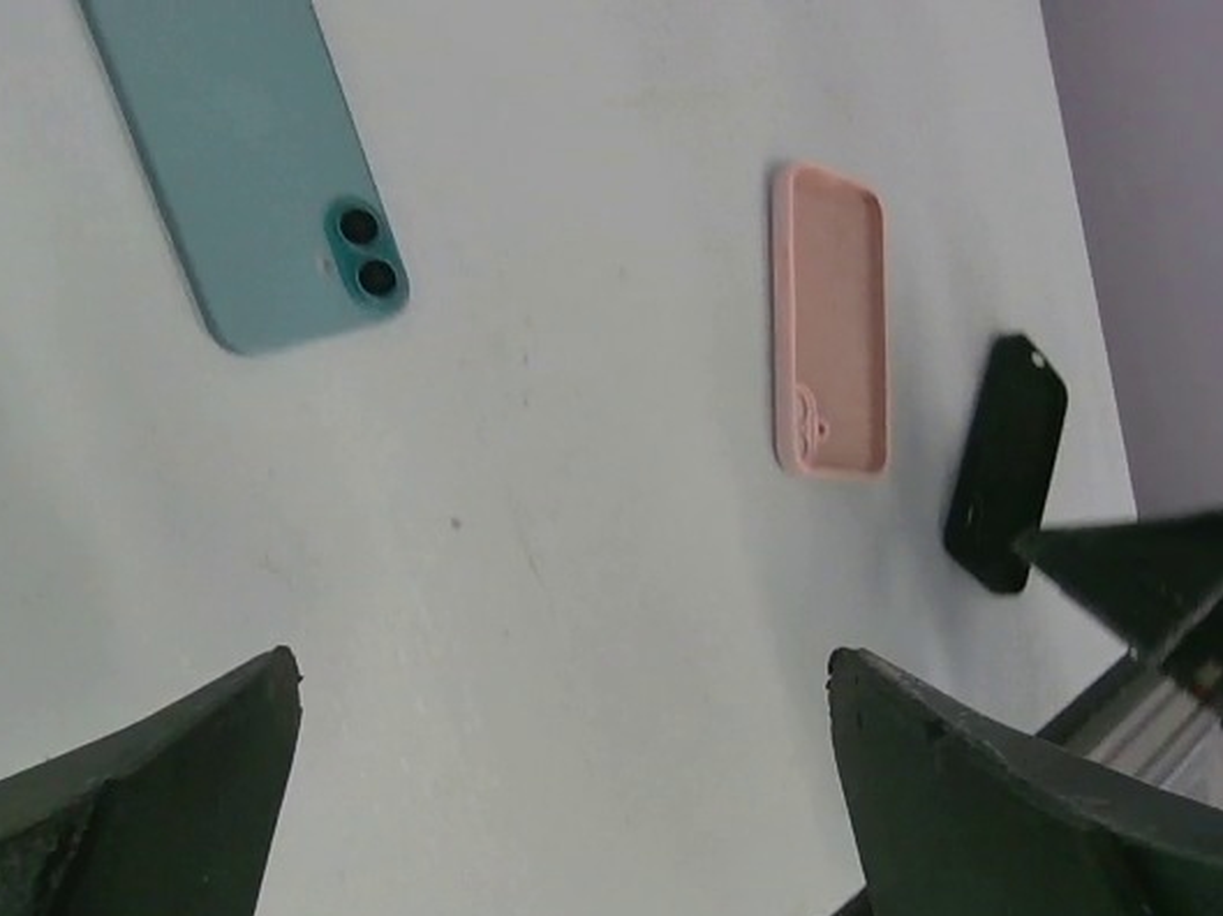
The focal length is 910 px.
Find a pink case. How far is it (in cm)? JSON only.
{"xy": [828, 218], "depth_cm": 45.1}
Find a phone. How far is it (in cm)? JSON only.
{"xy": [227, 91], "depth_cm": 28.4}
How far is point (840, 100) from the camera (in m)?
0.465
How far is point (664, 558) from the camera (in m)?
0.388
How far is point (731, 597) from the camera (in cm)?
41.0
